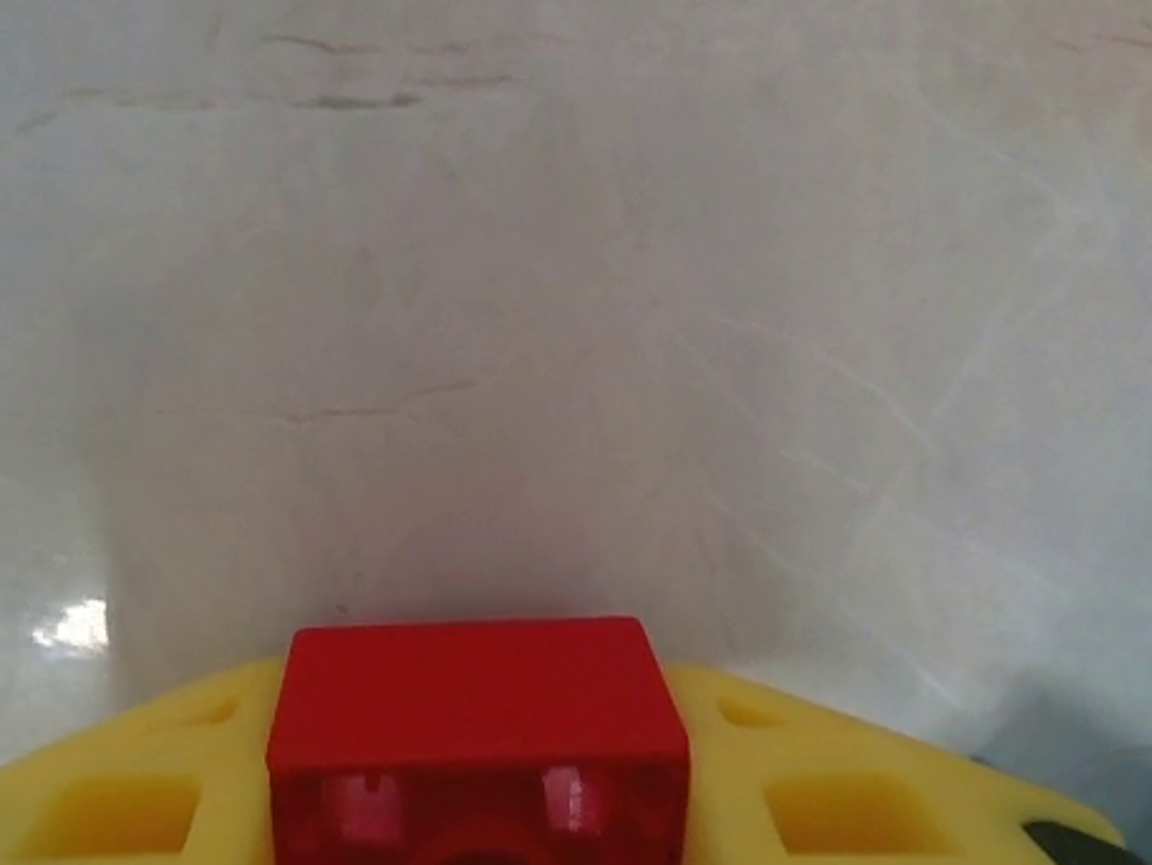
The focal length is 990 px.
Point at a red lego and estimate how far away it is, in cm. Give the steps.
Pixel: (477, 783)
Opposite edges: (270, 783), (686, 783)
Size in pixels = 686 - 270 = 416 px
Actual size: about 2.9 cm
Depth = focal length * actual size / size in pixels = 990 * 2.9 / 416 = 6.9 cm
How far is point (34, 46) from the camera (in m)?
0.078
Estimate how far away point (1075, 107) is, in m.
0.088
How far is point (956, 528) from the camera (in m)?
0.099
